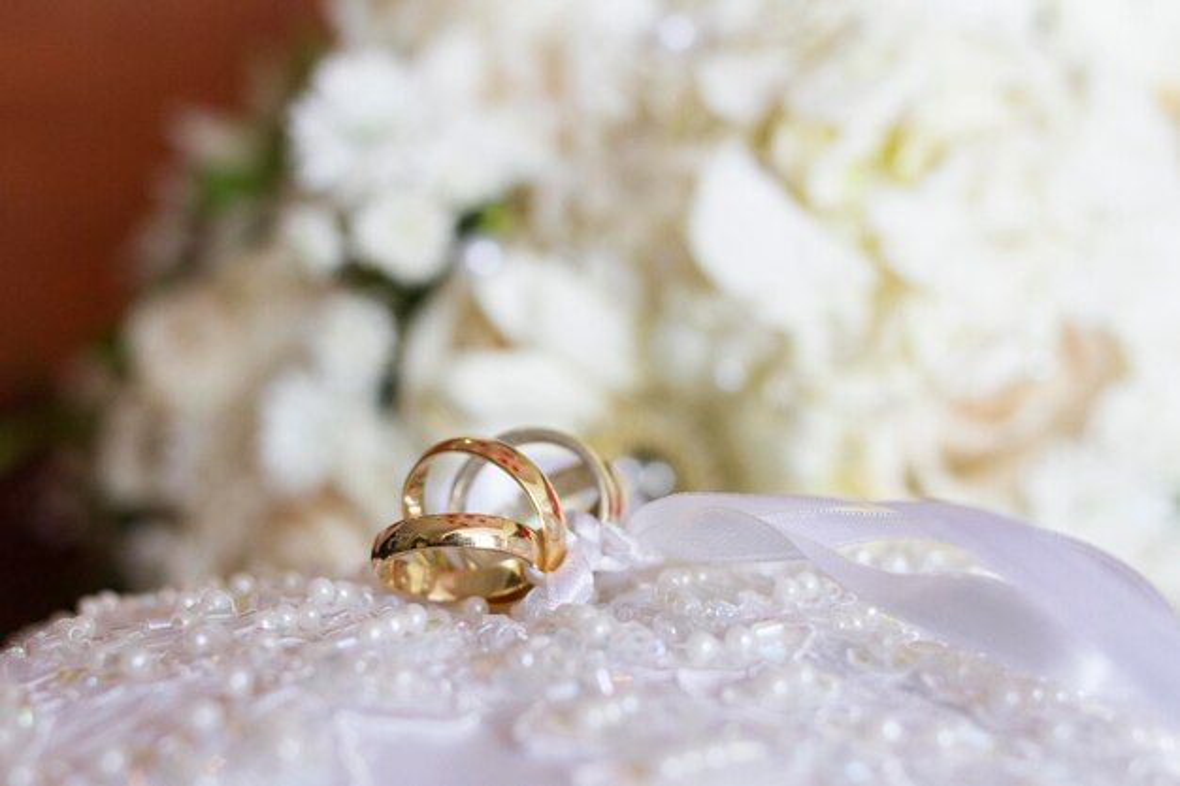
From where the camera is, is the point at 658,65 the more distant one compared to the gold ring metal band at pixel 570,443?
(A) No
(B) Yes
(B) Yes
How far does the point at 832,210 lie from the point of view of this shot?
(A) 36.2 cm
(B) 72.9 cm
(A) 36.2 cm
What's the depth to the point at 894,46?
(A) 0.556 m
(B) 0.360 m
(B) 0.360 m
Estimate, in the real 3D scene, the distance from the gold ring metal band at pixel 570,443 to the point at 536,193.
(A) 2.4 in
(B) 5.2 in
(B) 5.2 in
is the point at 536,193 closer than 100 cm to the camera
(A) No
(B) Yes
(B) Yes
